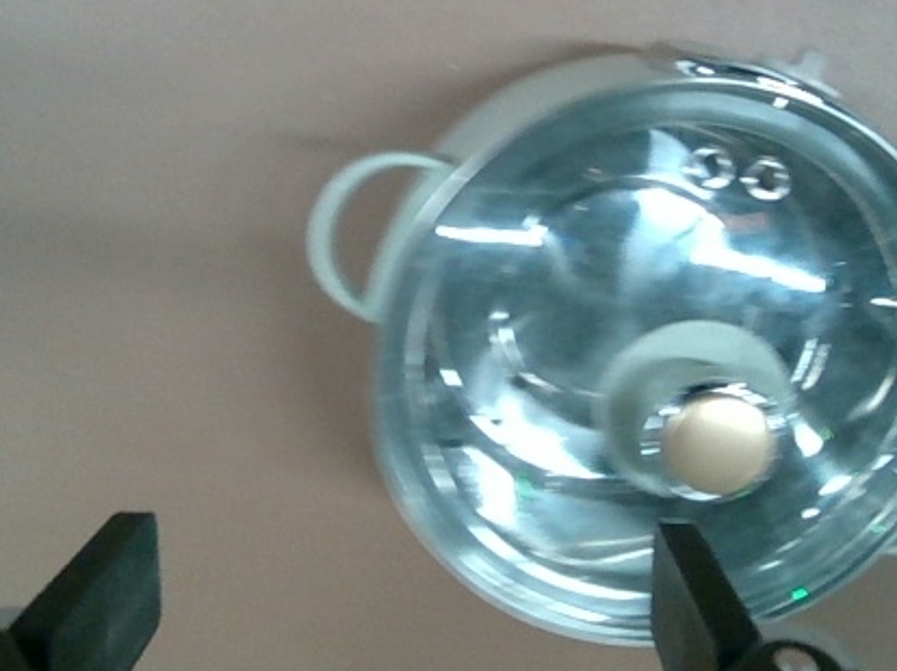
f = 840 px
Question: fingertips to the lid knob under 0.1 m? Reply YES or NO.
Answer: NO

